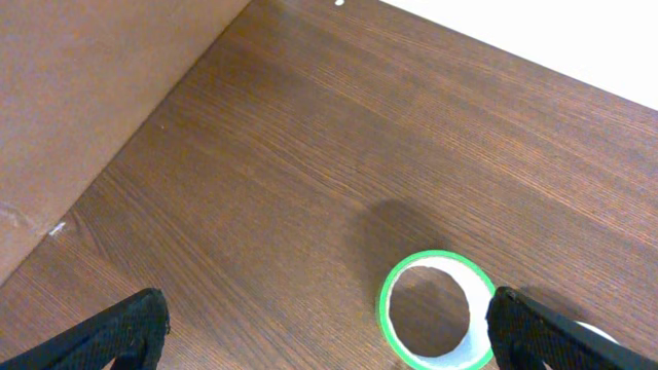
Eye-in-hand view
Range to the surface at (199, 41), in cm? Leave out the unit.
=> 40.7
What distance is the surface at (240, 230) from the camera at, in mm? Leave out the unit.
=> 333
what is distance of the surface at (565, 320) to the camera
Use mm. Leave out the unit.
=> 71
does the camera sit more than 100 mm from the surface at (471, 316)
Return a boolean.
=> true
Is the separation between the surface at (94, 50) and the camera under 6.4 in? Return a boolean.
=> false
